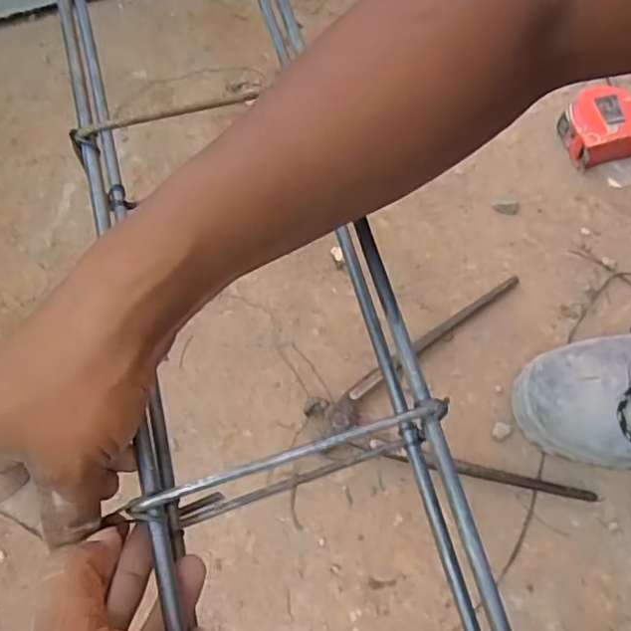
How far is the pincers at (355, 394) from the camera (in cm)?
52.6
